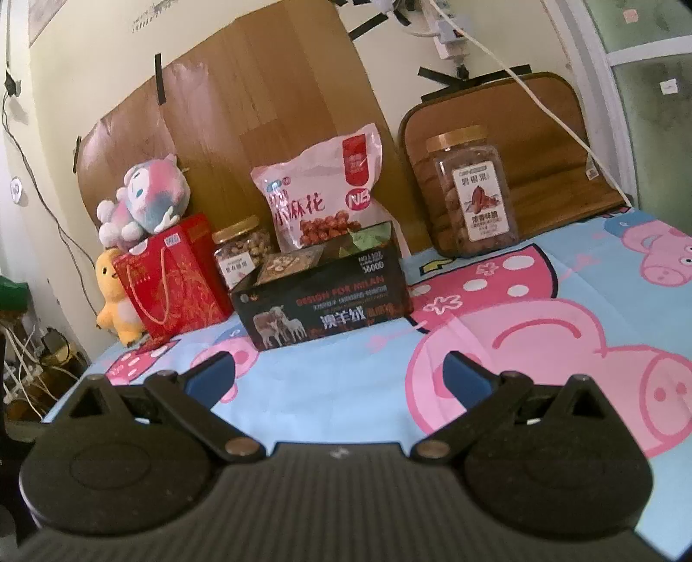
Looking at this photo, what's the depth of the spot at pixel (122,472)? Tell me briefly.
Roughly 4.1 cm from the viewpoint.
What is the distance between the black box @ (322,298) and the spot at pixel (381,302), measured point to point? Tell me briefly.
Estimated: 6.3 cm.
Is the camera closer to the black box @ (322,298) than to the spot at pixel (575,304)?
No
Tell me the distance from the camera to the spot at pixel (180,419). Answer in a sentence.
I'd estimate 6.3 cm.
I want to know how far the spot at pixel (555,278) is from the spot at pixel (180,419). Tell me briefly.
33.7 cm or so.
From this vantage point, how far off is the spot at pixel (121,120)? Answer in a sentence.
Its depth is about 55.1 cm.
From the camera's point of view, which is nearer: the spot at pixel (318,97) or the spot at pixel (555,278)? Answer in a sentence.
The spot at pixel (555,278) is nearer.
